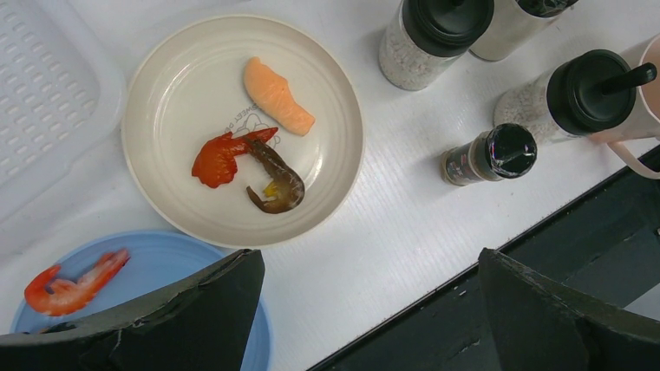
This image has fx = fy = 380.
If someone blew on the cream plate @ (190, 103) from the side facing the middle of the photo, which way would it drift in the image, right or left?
left
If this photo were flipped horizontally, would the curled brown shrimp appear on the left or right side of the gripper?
right
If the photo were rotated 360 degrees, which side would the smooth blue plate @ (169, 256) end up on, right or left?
left
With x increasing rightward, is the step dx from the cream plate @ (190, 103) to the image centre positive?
yes
